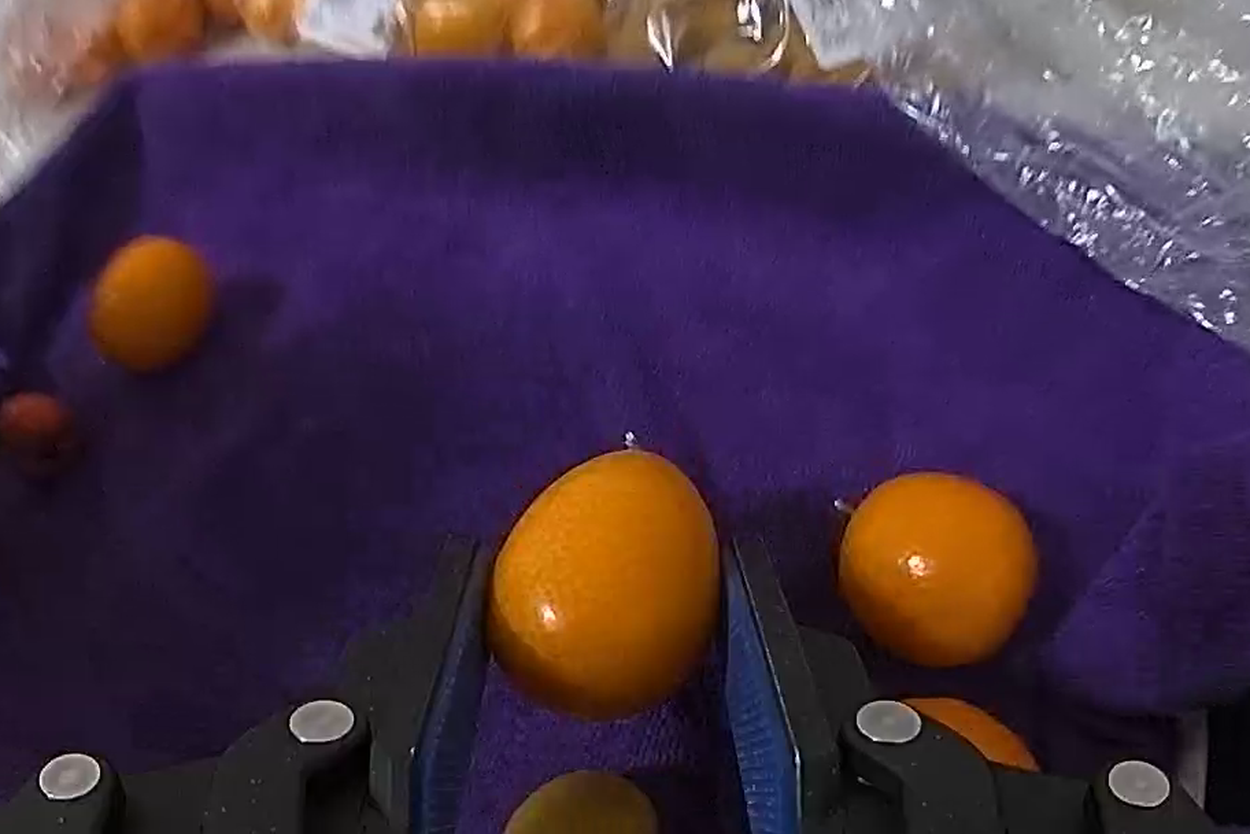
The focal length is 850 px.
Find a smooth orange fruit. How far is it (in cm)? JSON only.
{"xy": [606, 574], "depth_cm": 10.6}
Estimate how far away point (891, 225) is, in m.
0.19
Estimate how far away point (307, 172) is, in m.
0.24
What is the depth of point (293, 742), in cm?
7.3
